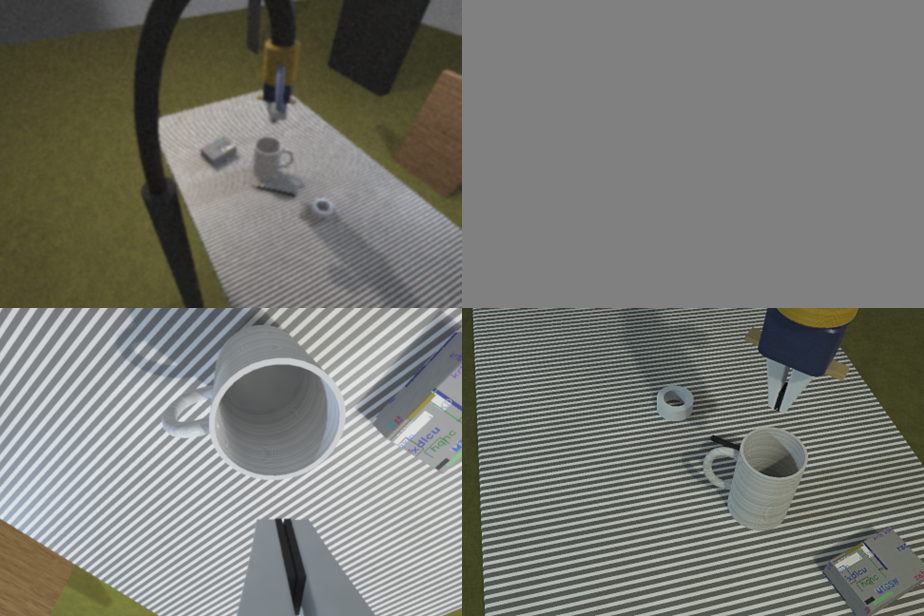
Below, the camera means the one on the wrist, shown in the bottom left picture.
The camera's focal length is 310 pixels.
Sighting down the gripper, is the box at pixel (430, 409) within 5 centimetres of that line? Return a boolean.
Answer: False
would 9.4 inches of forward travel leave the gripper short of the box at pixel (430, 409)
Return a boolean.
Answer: False
